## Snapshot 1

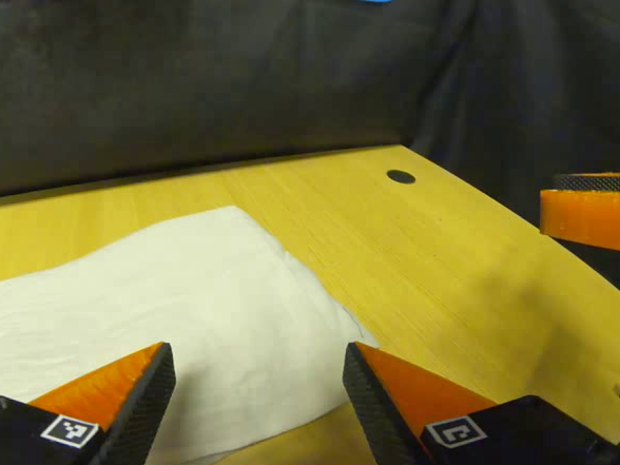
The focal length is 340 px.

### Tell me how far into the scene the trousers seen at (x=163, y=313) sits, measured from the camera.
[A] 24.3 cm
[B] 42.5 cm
A

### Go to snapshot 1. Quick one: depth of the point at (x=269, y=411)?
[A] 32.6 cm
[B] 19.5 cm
B

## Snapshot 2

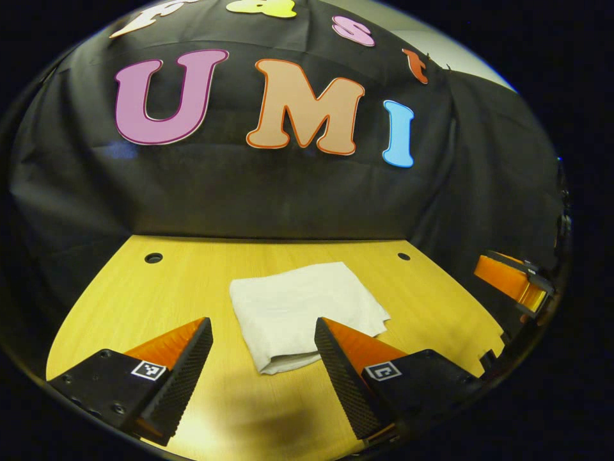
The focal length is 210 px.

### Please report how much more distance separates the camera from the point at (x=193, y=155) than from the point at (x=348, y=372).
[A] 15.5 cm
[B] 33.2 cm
B

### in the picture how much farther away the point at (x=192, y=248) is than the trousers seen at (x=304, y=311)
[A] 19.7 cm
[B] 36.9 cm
A

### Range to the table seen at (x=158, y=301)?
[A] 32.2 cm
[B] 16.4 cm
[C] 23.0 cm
A

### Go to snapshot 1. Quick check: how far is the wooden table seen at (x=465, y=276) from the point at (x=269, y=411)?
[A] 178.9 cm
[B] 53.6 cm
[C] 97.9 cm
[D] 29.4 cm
D

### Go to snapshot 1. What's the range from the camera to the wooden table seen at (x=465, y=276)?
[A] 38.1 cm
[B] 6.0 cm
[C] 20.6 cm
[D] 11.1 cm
A

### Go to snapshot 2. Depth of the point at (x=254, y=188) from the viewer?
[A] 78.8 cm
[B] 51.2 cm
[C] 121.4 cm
B

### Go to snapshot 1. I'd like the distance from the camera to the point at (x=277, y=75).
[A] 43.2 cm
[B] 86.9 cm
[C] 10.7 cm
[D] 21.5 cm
A

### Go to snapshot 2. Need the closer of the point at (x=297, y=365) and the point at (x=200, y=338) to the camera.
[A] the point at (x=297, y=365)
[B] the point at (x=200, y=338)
B

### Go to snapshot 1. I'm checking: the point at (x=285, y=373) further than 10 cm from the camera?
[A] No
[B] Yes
B

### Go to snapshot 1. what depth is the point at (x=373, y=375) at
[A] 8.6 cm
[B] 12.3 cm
B

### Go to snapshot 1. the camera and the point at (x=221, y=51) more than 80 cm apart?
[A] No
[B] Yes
A

